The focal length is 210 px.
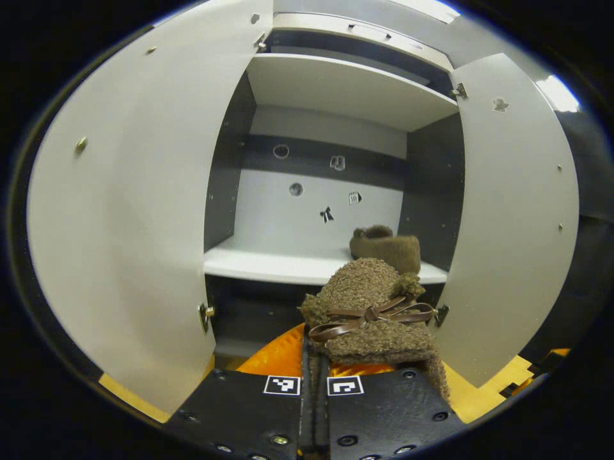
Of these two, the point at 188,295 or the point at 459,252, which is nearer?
the point at 188,295

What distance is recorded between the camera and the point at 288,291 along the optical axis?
54.6cm

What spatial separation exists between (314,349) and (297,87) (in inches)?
21.52

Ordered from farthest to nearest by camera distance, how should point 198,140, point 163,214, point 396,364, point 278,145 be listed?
point 278,145
point 198,140
point 163,214
point 396,364

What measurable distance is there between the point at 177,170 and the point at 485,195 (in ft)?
1.47

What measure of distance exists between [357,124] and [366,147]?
0.09 meters

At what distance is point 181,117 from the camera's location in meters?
0.15

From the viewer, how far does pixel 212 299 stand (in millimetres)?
315

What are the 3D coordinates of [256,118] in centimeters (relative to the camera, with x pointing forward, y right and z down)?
(50.6, -15.3, -37.2)

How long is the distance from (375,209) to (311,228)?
0.20 m

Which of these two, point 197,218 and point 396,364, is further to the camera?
point 197,218

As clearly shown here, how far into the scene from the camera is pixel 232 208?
50.6 cm

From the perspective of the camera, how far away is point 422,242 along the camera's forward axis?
450 mm

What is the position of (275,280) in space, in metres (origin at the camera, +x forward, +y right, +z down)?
(0.287, -0.047, 0.084)

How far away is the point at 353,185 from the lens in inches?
22.32

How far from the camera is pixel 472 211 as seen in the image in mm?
281

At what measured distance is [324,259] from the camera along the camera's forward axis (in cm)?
40.5

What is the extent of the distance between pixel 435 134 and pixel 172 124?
0.55 m

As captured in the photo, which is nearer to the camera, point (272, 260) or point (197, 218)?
point (197, 218)

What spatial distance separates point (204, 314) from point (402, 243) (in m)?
0.32

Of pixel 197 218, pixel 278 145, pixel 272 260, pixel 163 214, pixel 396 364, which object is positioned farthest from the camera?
pixel 278 145

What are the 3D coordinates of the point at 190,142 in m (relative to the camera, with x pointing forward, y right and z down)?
(0.186, -0.133, -0.112)

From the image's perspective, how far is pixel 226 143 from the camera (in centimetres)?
32.8
